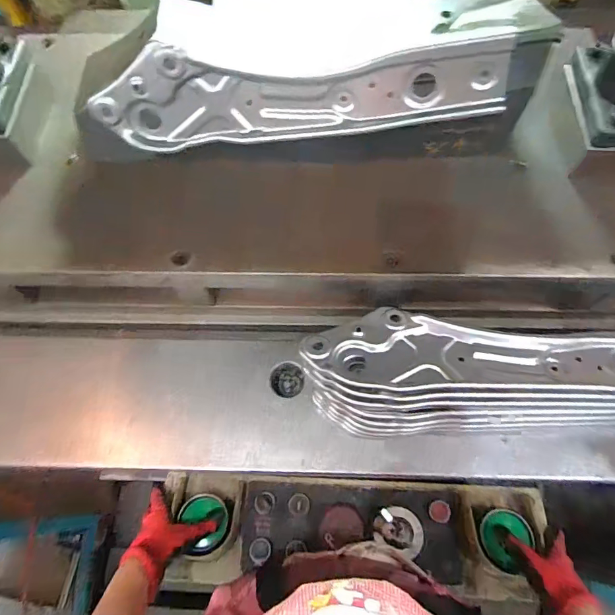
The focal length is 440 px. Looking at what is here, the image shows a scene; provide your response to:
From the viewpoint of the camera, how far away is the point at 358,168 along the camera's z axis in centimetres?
50.9

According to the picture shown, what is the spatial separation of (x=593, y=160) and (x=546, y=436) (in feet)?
1.10

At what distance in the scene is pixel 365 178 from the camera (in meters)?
0.51

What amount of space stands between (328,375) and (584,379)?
0.940 ft

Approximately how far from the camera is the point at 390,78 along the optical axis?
451mm

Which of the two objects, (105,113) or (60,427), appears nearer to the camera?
(105,113)

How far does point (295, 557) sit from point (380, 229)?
1.328 ft

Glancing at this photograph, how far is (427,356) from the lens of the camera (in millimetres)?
489

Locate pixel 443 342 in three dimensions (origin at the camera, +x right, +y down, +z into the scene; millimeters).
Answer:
(153, 40, 496)

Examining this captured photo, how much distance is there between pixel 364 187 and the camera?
1.687 feet

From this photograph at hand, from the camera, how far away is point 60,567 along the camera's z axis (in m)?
1.17

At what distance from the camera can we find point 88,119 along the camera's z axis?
1.681ft

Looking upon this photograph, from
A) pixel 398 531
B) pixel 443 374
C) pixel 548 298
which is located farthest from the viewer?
pixel 398 531

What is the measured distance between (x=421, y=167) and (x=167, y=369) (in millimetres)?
409

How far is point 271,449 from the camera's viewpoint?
1.828ft

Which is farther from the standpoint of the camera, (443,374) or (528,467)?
(528,467)

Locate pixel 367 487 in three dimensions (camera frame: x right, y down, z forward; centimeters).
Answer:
(8.8, 26.6, 64.8)

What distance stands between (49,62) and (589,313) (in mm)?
842

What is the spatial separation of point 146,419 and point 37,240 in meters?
0.25

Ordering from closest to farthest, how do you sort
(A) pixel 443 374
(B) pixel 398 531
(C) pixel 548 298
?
(A) pixel 443 374 < (C) pixel 548 298 < (B) pixel 398 531

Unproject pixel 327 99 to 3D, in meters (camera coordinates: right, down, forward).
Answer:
(0.022, -0.223, 0.472)

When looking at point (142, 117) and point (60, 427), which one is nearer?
point (142, 117)

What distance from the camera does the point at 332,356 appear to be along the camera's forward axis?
48.4 cm
